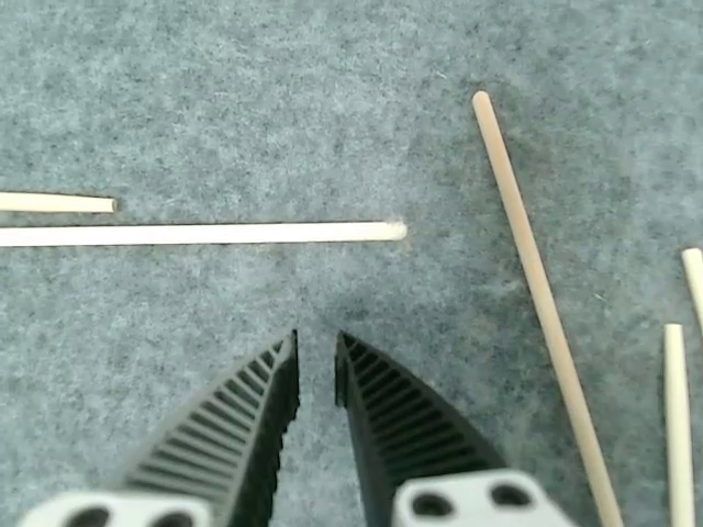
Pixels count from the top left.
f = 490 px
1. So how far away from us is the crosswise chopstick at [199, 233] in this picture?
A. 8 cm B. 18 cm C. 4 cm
B. 18 cm
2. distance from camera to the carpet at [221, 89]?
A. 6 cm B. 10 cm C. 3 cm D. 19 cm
D. 19 cm
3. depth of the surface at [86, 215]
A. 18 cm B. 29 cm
A. 18 cm
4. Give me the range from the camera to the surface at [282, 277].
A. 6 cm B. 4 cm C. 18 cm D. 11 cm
C. 18 cm
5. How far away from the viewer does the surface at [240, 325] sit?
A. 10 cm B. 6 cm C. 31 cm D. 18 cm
D. 18 cm
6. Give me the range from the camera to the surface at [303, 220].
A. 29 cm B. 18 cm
B. 18 cm
